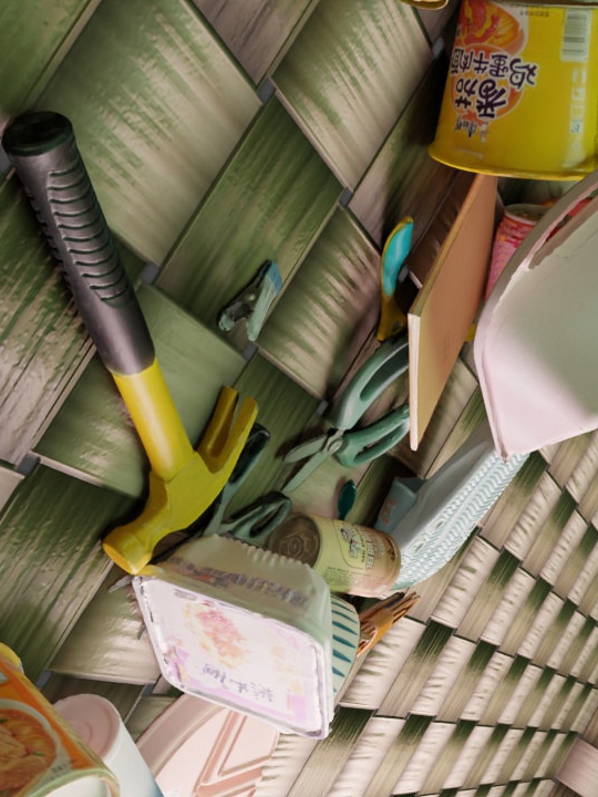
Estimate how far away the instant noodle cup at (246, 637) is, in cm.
71.1
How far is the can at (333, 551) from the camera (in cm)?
84.0
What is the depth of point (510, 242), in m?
0.856
